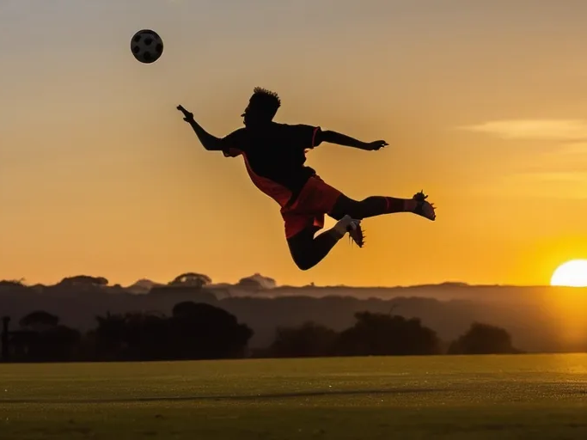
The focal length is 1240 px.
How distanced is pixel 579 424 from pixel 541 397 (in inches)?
204

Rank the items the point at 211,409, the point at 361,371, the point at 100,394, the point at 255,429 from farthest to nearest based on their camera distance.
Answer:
the point at 361,371 → the point at 100,394 → the point at 211,409 → the point at 255,429

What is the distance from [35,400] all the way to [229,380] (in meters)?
7.76

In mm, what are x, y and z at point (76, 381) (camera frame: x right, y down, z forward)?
(-6027, 4467, 34441)

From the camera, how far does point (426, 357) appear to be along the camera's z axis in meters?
46.0

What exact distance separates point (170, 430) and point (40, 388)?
41.1 ft

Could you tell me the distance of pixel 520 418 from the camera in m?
20.5

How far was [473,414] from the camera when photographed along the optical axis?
2136 centimetres

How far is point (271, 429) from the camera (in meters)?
19.4

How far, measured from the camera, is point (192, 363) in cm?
4634

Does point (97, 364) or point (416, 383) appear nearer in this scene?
point (416, 383)

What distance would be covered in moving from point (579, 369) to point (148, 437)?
19579mm

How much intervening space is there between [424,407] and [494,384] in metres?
6.38

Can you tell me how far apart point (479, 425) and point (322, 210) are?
190 inches

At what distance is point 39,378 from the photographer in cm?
3640

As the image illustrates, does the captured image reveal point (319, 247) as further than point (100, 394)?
No

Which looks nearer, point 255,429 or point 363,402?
point 255,429

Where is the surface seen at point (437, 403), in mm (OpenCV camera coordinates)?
(2758, 3506, 23810)

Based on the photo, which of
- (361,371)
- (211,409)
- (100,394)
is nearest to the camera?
(211,409)

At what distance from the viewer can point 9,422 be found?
69.7 feet

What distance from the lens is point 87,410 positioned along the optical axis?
23.4 m

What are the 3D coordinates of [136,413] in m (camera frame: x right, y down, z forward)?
(-2.83, 3.49, 22.36)

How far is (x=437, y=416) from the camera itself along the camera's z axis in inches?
834
